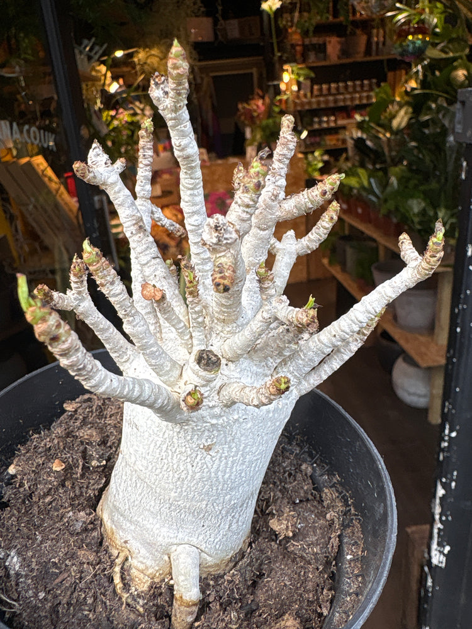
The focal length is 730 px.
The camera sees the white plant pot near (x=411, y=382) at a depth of 177 centimetres.
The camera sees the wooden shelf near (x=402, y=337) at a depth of 174 centimetres.
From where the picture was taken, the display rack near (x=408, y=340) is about 172 centimetres away.
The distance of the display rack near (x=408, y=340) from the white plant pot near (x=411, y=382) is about 11 centimetres.
